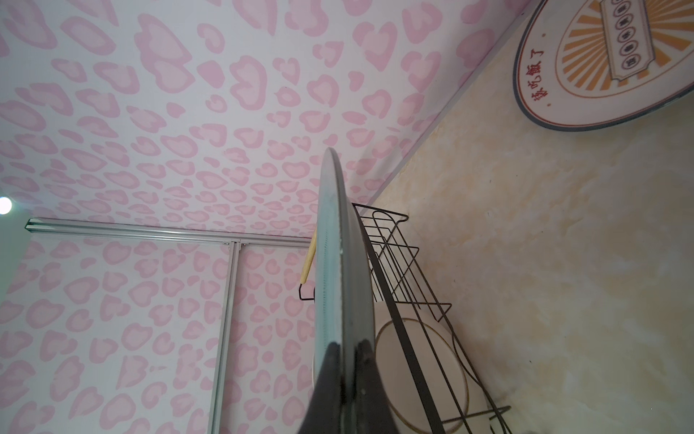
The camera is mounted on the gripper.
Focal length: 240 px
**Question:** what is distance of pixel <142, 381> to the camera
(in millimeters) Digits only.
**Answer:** 675

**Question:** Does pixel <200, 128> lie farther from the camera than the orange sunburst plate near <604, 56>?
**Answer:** yep

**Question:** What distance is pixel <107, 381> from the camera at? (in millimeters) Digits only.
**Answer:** 651

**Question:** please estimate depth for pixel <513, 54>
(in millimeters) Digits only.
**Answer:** 360

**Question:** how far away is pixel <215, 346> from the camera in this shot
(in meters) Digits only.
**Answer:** 0.768

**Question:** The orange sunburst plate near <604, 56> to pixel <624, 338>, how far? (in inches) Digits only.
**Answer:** 10.6

